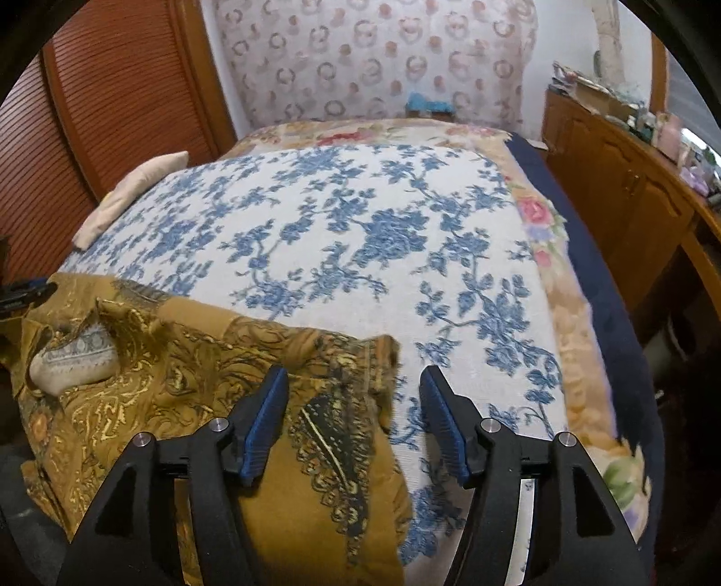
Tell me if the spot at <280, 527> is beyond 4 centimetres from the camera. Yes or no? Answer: Yes.
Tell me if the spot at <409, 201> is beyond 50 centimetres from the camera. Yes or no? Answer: No.
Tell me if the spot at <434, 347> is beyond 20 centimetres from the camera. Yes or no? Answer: No.
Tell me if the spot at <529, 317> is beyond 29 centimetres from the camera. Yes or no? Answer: No.
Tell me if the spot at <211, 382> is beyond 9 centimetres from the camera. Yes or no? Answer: Yes.
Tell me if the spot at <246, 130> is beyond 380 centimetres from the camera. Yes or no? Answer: No.
